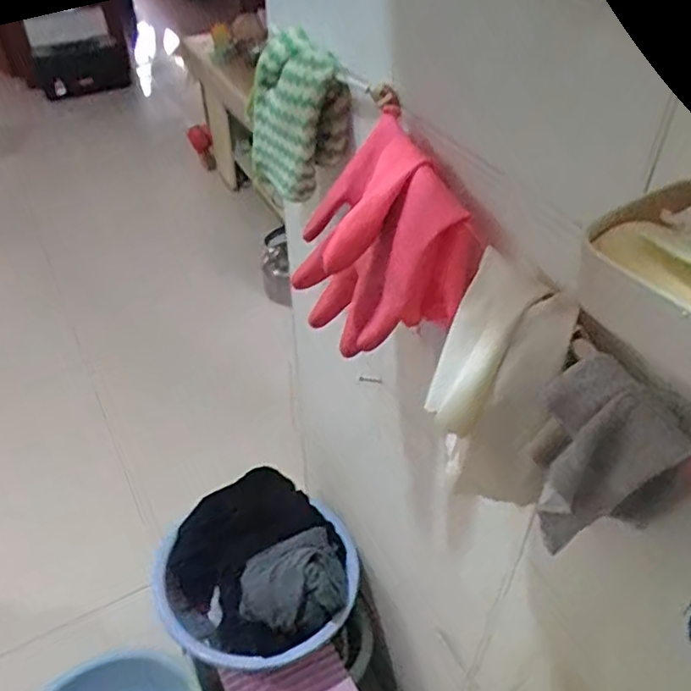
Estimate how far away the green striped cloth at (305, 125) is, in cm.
62.5
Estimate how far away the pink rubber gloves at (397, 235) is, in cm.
51.5
